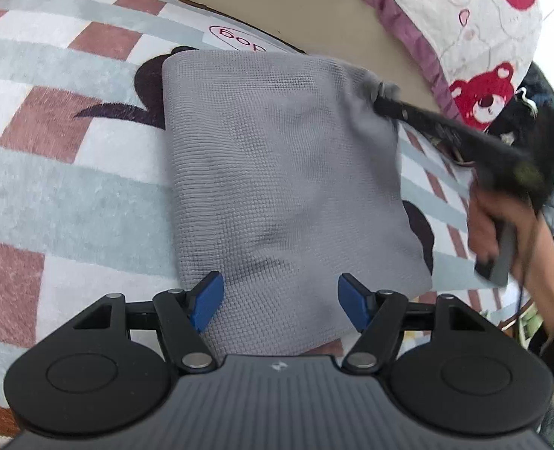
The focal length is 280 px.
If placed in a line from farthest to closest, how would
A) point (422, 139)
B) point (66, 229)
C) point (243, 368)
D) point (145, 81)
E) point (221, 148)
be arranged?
point (422, 139) > point (145, 81) > point (221, 148) > point (66, 229) > point (243, 368)

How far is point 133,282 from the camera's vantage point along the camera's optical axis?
145 millimetres

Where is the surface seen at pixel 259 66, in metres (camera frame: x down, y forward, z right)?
(-0.140, 0.220, -0.016)

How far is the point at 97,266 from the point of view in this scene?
135mm

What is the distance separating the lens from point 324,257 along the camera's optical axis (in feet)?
0.695

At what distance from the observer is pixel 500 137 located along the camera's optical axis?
642 mm

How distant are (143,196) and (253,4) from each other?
16.09 inches

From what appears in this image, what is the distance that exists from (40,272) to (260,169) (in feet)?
0.532

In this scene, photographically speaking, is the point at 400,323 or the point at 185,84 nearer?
the point at 400,323

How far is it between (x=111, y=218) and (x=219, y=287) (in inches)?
3.24

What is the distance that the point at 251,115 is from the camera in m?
0.209

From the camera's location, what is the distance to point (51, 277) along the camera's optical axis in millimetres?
115

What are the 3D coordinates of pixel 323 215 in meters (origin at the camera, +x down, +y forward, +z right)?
(-0.008, 0.228, 0.038)

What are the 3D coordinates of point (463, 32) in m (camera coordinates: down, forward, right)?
(-0.400, 0.384, 0.394)

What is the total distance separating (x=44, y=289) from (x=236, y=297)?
4.53 inches

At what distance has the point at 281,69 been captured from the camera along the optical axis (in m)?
0.227

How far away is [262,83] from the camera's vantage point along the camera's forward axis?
222 mm

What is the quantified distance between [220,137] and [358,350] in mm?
166

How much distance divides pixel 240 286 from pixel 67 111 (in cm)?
18.7

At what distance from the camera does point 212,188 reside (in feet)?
0.574

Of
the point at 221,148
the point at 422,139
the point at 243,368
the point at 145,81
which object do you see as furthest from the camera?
the point at 422,139

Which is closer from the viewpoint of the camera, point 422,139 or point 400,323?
point 400,323
